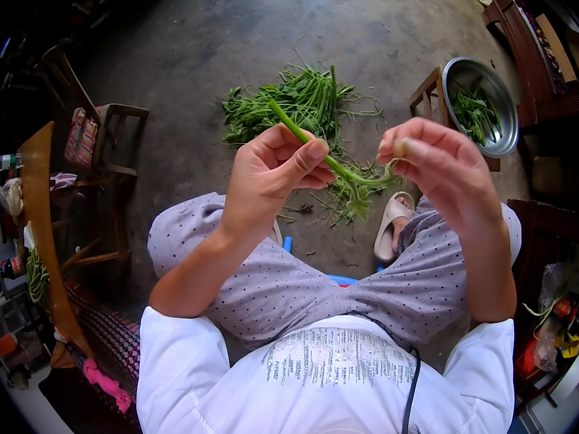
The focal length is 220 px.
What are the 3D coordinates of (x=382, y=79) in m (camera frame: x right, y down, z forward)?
(0.341, -0.516, 0.663)

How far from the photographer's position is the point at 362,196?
7.94 inches

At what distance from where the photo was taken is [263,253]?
437mm

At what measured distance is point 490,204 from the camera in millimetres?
112

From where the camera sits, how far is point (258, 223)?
18.7cm

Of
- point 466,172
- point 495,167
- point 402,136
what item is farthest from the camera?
point 495,167

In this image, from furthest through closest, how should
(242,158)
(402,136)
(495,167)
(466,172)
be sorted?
(495,167)
(242,158)
(402,136)
(466,172)

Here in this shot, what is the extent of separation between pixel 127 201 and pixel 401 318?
1.19m

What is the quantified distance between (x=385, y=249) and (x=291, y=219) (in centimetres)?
33.9

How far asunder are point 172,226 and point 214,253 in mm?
147

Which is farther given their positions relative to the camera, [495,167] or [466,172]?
[495,167]

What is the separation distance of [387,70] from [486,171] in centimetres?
77.8

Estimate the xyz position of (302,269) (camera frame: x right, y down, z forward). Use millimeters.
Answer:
(29, 119, 490)

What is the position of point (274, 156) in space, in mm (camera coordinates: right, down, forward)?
(-14, -57, 205)

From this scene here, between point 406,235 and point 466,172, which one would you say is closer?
point 466,172

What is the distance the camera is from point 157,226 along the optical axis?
30.9 cm

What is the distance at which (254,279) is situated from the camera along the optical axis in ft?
1.25

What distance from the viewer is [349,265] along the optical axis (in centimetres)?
79.8

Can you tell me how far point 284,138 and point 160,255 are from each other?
248mm

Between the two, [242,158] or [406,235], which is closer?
[242,158]

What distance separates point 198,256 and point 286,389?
173mm

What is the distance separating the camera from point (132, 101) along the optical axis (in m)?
0.80

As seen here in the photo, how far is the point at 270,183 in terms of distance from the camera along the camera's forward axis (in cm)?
17.9
